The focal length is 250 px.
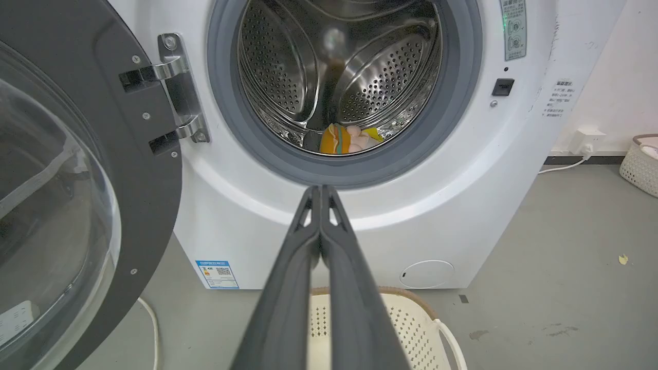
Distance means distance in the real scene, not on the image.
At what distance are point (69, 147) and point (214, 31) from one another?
188 millimetres

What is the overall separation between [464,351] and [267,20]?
2.795 feet

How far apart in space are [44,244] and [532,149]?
0.612 m

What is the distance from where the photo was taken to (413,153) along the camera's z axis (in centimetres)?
37.6

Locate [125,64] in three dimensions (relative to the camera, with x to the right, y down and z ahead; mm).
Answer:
(-197, -113, 240)

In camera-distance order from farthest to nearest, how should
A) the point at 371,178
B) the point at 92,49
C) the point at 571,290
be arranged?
the point at 571,290, the point at 371,178, the point at 92,49

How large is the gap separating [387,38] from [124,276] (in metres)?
0.694

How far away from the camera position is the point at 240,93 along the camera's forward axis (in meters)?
0.350

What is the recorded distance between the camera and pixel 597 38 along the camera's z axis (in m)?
0.260

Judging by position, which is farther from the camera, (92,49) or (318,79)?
(318,79)

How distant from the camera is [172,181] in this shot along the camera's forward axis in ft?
1.055

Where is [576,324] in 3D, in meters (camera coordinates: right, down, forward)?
(0.560, 0.325, 0.521)

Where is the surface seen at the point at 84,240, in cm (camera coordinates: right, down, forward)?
(-26.0, 6.7, 26.2)

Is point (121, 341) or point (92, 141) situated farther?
point (121, 341)

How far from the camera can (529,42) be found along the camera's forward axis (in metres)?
0.282

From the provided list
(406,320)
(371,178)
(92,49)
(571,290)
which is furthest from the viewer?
(571,290)

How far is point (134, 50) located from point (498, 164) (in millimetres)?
473

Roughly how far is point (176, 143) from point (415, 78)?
0.608 m

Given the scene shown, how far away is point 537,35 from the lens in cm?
27.4

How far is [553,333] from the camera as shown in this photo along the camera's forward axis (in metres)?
0.509

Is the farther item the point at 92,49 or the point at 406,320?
the point at 406,320

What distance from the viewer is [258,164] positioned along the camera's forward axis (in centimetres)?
39.5

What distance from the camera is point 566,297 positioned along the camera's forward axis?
57.0cm
